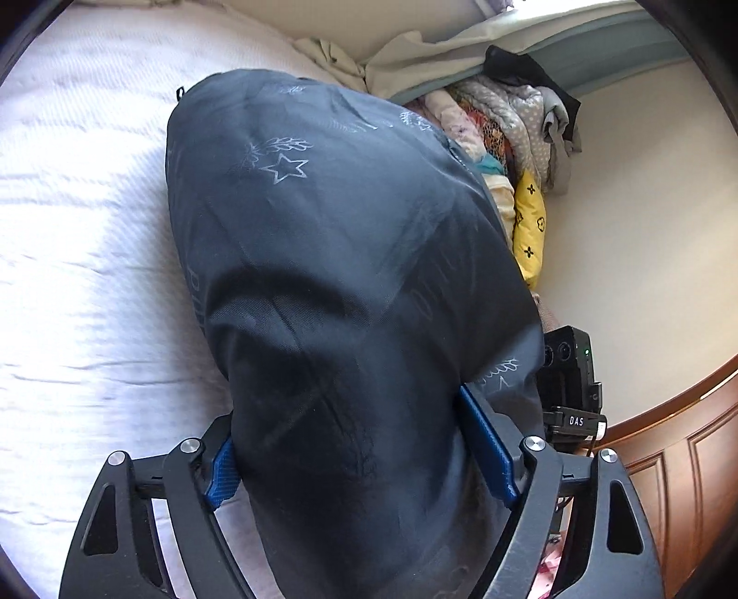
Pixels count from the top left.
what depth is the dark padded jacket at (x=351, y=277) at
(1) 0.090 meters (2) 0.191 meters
1
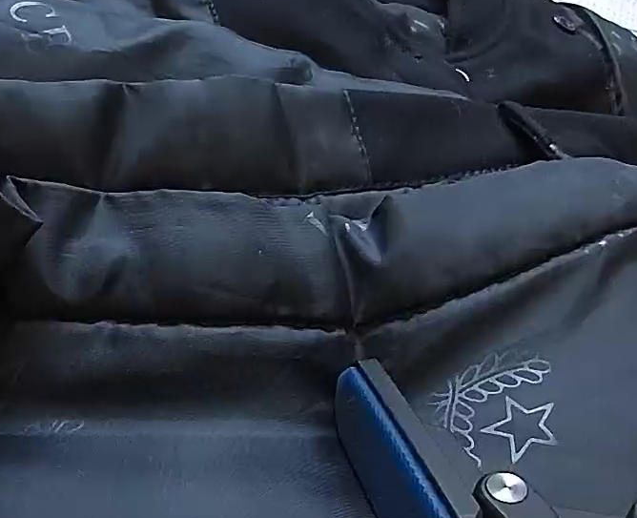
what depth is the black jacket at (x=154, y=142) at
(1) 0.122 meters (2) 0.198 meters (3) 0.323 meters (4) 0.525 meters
1
